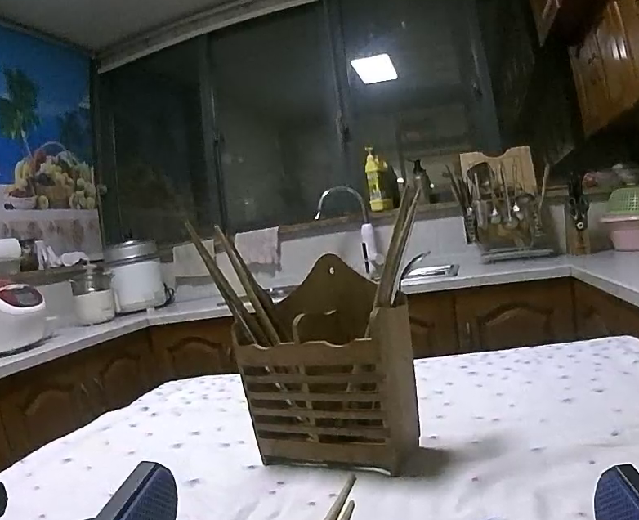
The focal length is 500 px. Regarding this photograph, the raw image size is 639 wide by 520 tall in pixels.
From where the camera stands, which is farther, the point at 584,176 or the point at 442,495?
the point at 584,176

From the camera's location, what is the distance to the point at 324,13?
222.9 cm

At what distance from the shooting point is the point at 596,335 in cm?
109.7

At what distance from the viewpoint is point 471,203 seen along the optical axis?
173.5 cm

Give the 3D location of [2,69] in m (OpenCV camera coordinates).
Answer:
(-1.474, -0.910, 1.861)

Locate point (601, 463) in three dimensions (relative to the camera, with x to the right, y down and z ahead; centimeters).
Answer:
(20.8, 14.9, 31.0)

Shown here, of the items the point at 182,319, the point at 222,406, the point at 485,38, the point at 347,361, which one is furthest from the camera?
the point at 485,38

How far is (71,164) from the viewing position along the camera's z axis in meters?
2.329

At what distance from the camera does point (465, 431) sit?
0.435m

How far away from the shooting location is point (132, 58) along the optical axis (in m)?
2.490

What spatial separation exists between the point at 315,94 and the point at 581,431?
84.08 inches

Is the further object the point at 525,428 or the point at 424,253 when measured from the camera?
the point at 424,253

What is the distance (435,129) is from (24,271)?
5.982 feet

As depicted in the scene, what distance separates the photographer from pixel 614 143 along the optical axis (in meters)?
1.859

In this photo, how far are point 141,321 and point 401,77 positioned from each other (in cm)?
150.5

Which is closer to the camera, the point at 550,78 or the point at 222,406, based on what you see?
the point at 222,406

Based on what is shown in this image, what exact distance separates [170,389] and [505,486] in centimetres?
61.9

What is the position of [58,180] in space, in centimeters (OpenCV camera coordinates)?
(-129.2, -42.0, 223.3)

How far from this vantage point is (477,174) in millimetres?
1723

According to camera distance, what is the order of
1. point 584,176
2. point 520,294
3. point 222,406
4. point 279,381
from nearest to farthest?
point 279,381 < point 222,406 < point 520,294 < point 584,176

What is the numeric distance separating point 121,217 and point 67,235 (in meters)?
0.375

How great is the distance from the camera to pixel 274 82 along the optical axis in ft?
7.678

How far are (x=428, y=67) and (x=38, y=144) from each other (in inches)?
72.59
